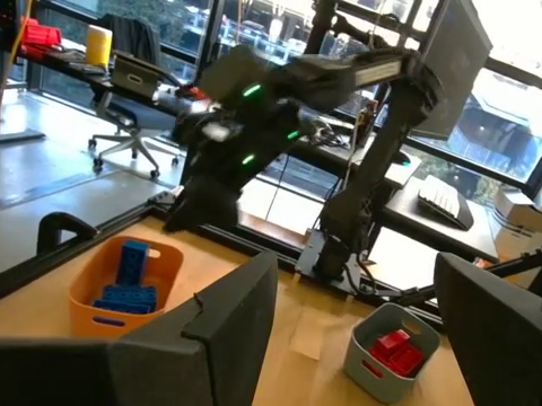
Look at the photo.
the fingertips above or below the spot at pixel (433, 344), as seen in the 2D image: above
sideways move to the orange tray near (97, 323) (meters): left 0.260
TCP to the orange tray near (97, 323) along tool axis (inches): 9.2
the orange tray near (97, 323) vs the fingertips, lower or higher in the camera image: lower
